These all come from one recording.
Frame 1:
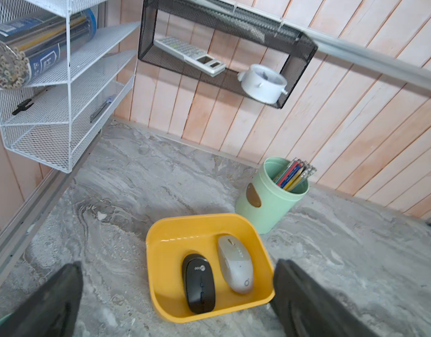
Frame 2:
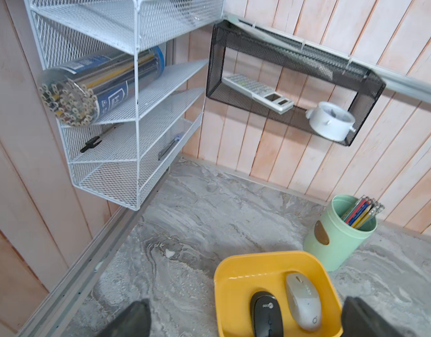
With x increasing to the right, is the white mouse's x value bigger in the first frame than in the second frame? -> No.
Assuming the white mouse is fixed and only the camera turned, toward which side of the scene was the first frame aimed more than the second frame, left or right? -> Right.
